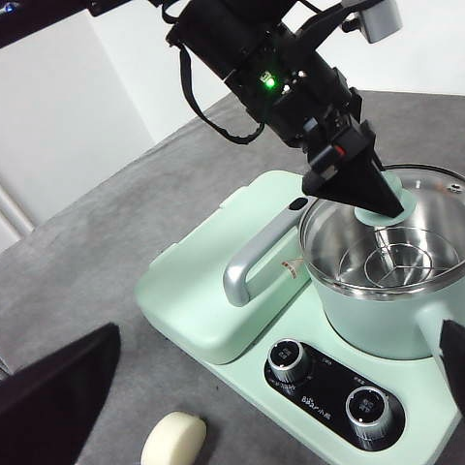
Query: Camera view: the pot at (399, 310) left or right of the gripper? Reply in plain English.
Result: To line up with the pot at (399, 310), the gripper must shift right.
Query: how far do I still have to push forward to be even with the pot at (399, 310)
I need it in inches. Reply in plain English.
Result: Looking down the gripper's axis, the fingertips are behind the pot at (399, 310) by 7.0 inches.
